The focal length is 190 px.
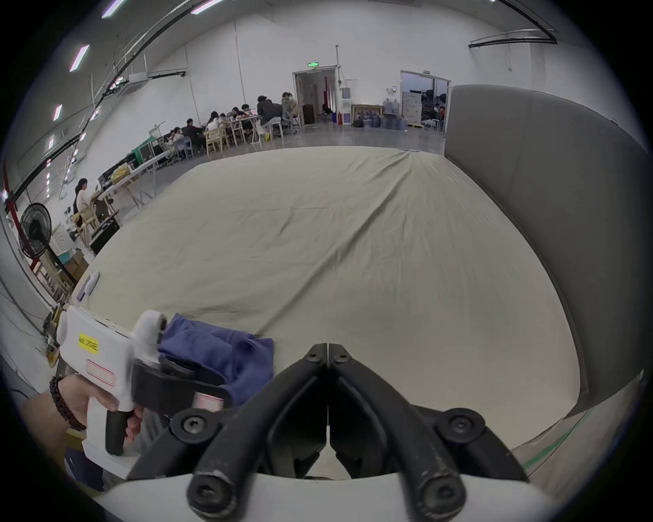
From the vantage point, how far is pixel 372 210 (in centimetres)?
53.7

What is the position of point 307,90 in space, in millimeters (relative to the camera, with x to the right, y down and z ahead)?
(-701, -6187, 5198)

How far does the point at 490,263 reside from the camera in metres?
0.37

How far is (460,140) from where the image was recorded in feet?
2.51

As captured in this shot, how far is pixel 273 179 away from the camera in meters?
0.77

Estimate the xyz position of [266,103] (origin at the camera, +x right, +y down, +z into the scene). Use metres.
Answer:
(-1.458, -3.821, 3.518)

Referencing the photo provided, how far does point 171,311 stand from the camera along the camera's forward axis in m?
0.33

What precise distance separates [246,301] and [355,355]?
0.736ft

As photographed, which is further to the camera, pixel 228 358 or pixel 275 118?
pixel 275 118

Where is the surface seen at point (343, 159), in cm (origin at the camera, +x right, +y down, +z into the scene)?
(8.8, -52.2, 90.1)

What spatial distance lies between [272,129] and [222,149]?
1.62 metres

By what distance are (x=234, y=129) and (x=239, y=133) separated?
0.25m

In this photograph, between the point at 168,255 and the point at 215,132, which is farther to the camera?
the point at 215,132

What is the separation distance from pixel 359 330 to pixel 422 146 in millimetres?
4643

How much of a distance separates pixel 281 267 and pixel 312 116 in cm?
766.1

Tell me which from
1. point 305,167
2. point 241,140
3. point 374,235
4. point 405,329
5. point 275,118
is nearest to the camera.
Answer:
point 405,329

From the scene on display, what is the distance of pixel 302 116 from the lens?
561.3 cm

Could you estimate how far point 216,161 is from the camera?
1299mm

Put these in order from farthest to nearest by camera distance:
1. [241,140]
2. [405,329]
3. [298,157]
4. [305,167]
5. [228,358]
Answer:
[241,140] > [298,157] > [305,167] > [405,329] > [228,358]

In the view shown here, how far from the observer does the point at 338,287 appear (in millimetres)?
364

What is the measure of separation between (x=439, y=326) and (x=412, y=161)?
902 millimetres

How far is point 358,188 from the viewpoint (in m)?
0.65
